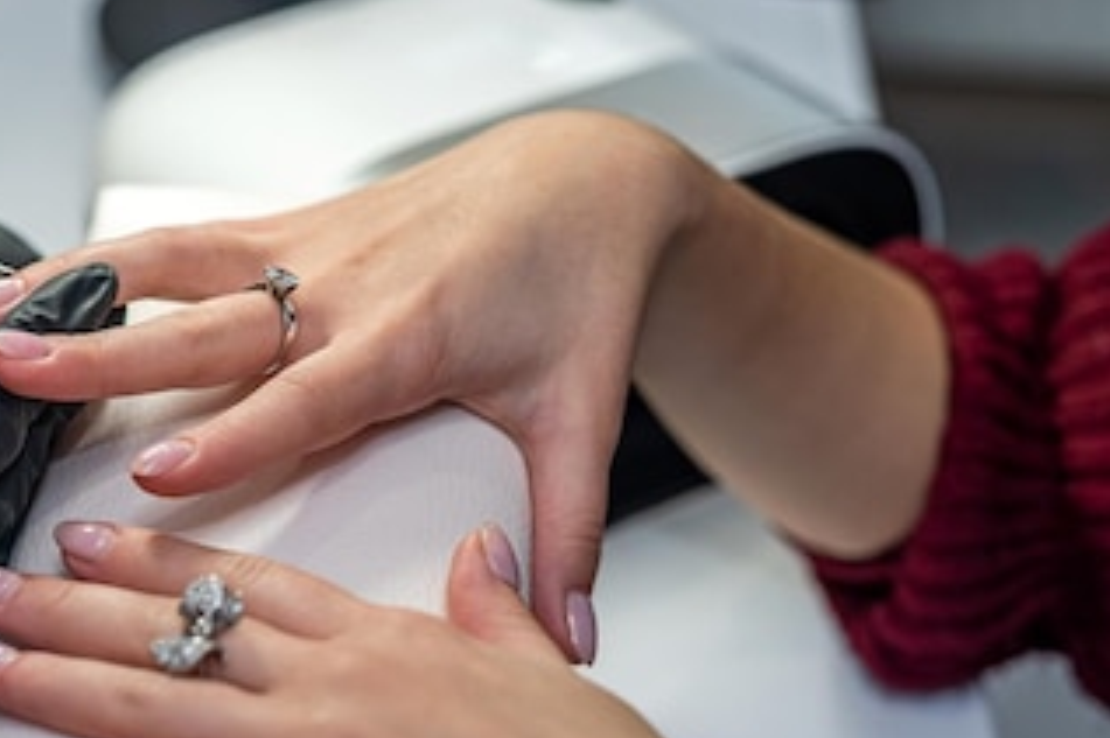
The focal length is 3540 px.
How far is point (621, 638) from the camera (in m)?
0.938
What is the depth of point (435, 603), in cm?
78.1
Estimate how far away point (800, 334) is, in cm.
94.1
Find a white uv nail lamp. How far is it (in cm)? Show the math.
Location: (463, 85)
Endpoints: (120, 85), (926, 162)
Apparent size = sqrt((926 - 120)^2 + (162 - 85)^2) = 810 px
Physical size ≈ 22.9 cm
Depth = focal length * physical size / apparent size = 3540 * 22.9 / 810 = 100.1 cm
